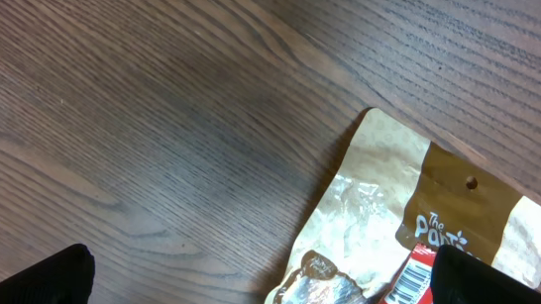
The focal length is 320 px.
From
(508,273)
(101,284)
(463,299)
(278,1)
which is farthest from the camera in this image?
(101,284)

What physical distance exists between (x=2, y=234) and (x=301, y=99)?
0.25 metres

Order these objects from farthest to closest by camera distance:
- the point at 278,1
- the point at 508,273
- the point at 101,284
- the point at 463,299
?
the point at 101,284 > the point at 508,273 > the point at 278,1 > the point at 463,299

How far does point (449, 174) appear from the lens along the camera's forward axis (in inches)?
7.71

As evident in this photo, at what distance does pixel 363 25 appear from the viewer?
17.8 cm

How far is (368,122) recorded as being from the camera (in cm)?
19.3

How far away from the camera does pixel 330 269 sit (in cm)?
20.6

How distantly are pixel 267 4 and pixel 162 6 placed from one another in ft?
0.20

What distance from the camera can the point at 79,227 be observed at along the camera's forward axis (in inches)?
9.26

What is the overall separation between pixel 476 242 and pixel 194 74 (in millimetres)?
196

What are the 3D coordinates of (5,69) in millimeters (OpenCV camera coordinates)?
(-172, -53, 200)

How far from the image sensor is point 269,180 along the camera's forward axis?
0.695 feet

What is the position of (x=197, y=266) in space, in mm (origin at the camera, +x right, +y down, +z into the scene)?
(-54, 86, 238)

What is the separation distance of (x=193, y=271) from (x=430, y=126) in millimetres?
191

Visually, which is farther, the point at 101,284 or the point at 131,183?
the point at 101,284

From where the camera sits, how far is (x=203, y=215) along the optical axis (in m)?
0.22

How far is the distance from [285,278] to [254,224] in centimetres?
4.2

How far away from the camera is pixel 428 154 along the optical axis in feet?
0.64

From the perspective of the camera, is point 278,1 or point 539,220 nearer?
point 278,1

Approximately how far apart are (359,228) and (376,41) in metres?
0.11

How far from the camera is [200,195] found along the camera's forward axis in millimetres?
219

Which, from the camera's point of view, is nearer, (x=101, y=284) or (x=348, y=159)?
(x=348, y=159)

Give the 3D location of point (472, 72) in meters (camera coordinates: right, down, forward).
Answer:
(0.112, -0.044, 0.182)
